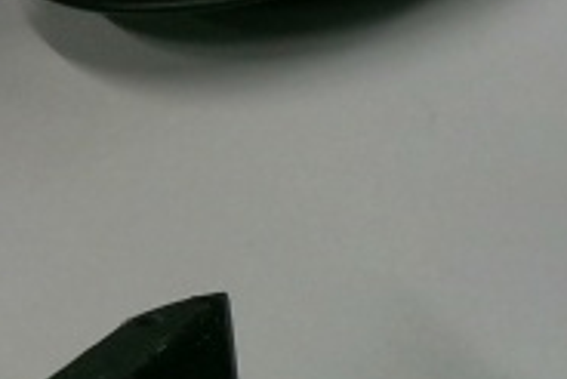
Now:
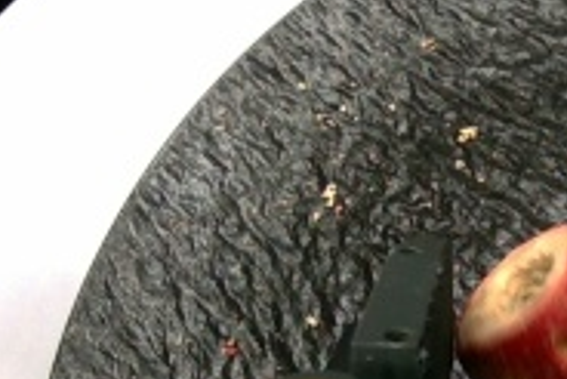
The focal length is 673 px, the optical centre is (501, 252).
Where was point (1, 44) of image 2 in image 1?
out of view
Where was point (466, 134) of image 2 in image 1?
out of view
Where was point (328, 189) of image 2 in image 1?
out of view
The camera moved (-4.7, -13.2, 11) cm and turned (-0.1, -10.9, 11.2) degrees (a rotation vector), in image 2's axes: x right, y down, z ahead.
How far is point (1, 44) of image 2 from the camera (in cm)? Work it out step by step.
Same point in image 1: out of view, so can't triangulate
Depth ≈ 37.0 cm
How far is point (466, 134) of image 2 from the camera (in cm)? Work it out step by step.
Same point in image 1: out of view, so can't triangulate
Depth ≈ 15.3 cm
